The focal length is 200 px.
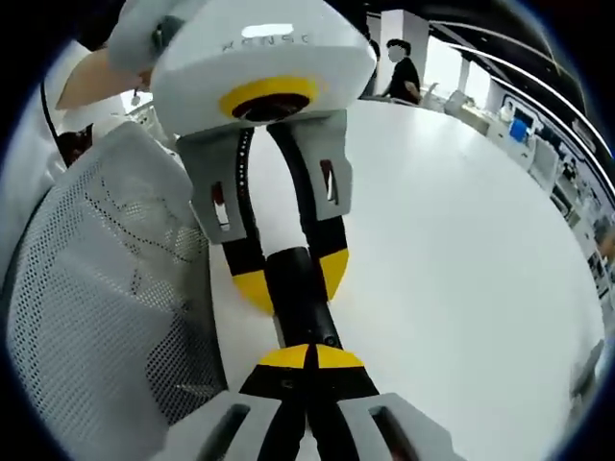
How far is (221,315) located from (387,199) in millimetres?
227

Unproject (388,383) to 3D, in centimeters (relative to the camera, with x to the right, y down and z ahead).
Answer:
(6.1, 10.4, 11.8)

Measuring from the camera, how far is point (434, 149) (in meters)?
0.360

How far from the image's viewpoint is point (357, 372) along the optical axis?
72 mm

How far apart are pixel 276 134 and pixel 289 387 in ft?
0.387

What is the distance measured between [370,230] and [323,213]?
0.107 m

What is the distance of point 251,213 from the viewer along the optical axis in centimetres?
11.4

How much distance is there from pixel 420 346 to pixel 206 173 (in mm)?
193

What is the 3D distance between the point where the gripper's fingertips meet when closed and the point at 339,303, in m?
0.037

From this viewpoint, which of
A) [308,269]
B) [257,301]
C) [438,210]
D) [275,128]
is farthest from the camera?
[438,210]

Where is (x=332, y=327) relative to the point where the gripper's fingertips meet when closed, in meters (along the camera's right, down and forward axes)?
(0.006, 0.003, 0.010)

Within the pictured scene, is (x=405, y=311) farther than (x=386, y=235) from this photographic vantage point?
No

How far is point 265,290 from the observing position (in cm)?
13.1

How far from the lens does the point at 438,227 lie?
8.41 inches

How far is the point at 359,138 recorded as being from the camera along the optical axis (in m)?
0.355

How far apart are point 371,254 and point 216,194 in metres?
0.147

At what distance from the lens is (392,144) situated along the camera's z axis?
34.8cm

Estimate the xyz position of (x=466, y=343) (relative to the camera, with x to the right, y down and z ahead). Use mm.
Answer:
(147, 91, 129)

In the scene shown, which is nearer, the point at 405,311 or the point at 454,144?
the point at 405,311

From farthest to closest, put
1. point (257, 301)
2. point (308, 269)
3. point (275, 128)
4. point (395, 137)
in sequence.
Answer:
point (395, 137) → point (308, 269) → point (257, 301) → point (275, 128)

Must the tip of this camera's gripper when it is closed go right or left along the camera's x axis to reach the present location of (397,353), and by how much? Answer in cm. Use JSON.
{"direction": "right", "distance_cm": 5.9}

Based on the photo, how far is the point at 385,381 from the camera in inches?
4.71

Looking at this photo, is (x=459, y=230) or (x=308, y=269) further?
(x=459, y=230)

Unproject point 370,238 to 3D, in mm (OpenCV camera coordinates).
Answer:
(64, -7, 202)

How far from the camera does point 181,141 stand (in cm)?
7.6

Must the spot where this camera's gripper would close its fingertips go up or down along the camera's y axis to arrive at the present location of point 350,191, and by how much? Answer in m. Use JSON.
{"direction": "up", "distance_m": 0.087}

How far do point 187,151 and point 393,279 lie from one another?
0.603ft
